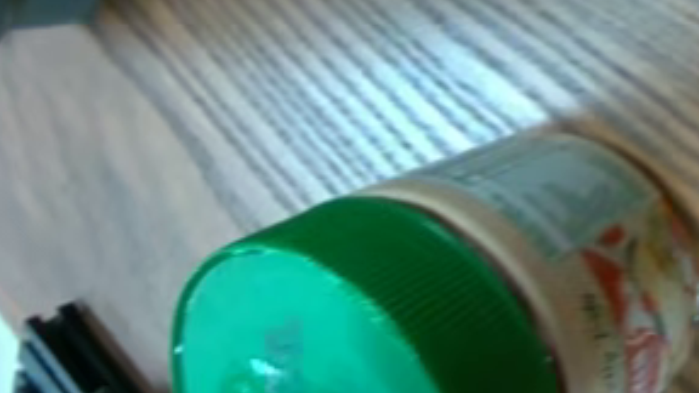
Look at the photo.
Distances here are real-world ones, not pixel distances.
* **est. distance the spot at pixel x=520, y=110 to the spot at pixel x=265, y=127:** 0.09 m
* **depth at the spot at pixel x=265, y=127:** 0.25 m
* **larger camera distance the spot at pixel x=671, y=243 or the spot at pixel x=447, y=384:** the spot at pixel x=671, y=243
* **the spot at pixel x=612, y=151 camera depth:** 0.16 m
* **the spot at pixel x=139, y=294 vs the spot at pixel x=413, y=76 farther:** the spot at pixel x=139, y=294
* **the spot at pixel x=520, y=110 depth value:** 0.18 m
